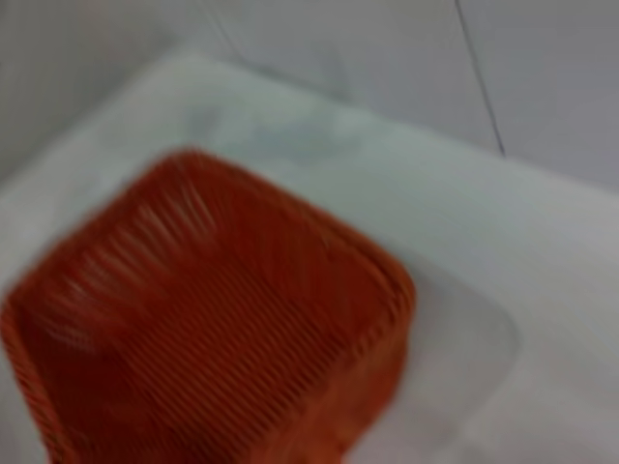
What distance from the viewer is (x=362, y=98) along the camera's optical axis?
58.2 cm

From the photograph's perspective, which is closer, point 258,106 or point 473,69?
point 473,69

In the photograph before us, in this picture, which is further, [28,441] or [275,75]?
[275,75]

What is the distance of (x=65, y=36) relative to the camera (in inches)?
30.70

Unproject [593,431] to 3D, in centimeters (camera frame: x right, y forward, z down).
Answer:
(15.7, 33.4, 11.2)

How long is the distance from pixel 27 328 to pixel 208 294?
144mm

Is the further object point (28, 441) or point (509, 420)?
point (28, 441)

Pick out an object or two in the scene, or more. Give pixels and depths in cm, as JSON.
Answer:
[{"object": "basket", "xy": [214, 320], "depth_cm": 49.1}]

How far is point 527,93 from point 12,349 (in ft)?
1.360

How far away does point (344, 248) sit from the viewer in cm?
39.0

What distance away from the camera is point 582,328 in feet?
1.227

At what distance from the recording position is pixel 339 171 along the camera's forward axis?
55.7cm

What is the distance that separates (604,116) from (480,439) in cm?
21.8

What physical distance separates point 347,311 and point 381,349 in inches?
3.44

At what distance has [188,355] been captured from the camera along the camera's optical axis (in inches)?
18.92

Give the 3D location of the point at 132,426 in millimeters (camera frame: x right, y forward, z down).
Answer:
(-134, 434, 142)

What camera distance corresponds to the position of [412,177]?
517 mm

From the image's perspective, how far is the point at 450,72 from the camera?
45.4 cm
